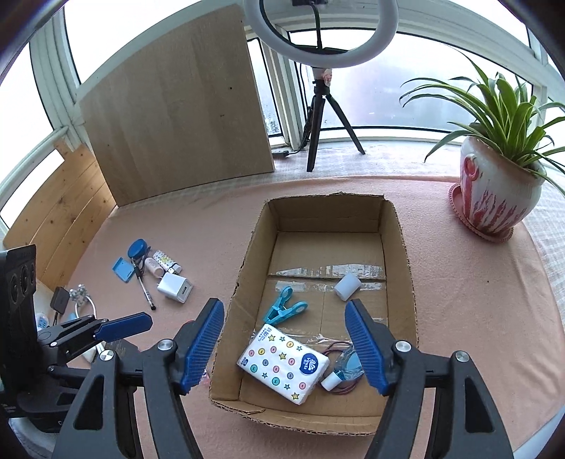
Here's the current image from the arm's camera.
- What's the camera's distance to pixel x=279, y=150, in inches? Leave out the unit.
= 20.5
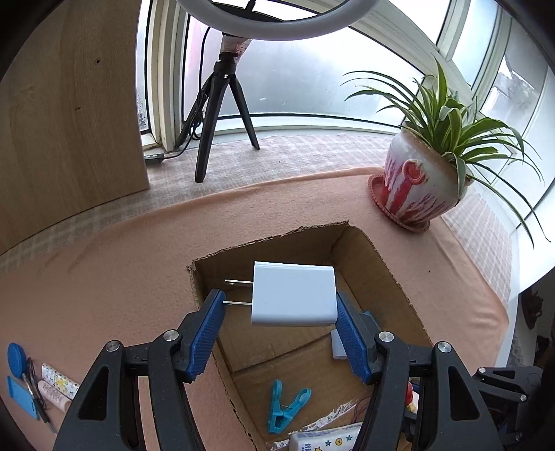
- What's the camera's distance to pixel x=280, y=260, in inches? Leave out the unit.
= 8.1
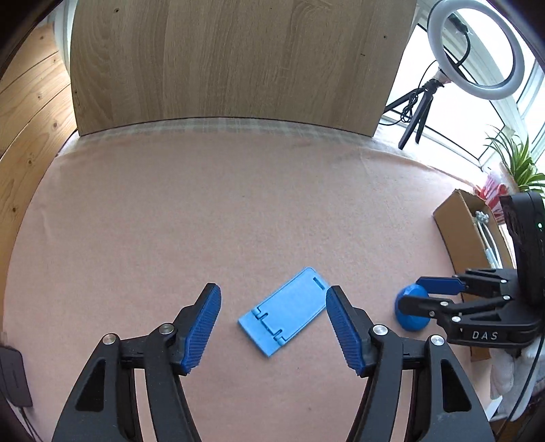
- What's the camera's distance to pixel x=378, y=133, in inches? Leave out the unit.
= 14.7
